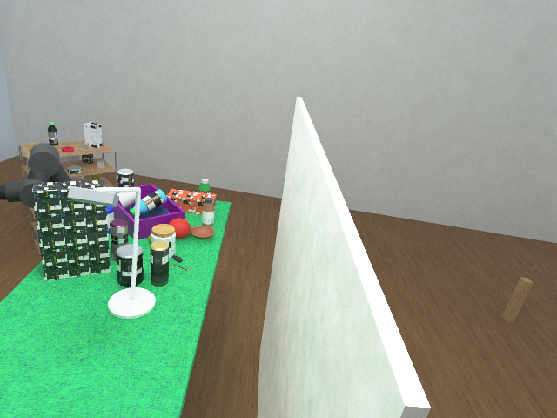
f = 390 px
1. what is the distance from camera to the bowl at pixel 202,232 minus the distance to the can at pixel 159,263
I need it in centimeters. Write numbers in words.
thirty-six centimetres
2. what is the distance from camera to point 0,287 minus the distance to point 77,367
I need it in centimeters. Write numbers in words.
one hundred fifty-one centimetres
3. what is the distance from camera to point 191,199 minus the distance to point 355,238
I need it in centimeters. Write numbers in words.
one hundred nine centimetres
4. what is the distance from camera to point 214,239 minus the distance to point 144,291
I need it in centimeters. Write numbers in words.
thirty-six centimetres
